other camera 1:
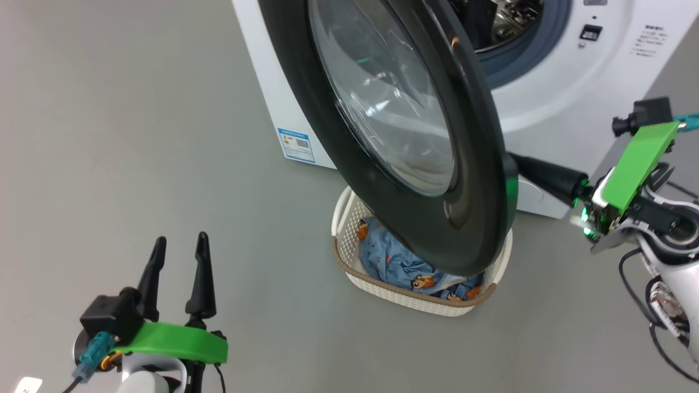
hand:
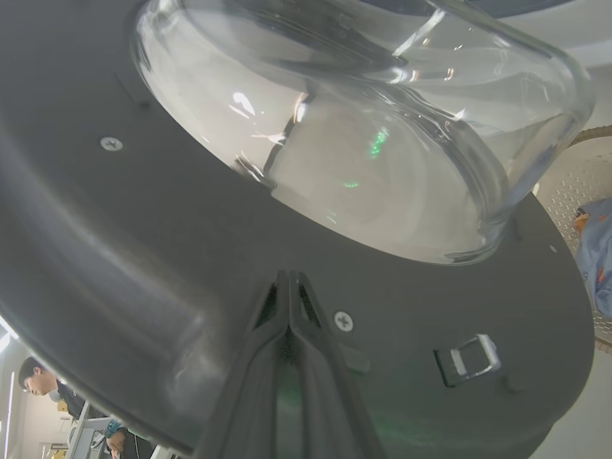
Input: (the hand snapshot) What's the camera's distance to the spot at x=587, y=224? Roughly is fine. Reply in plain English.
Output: 46cm, roughly.
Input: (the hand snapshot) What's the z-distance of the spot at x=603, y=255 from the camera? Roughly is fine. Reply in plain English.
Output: It's 41cm away.
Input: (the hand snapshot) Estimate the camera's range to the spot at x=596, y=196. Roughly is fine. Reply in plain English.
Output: 44cm or so.
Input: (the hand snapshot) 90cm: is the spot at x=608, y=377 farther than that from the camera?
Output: nope
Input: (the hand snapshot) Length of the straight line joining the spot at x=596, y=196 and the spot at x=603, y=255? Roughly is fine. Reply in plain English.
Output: Approximately 8cm.
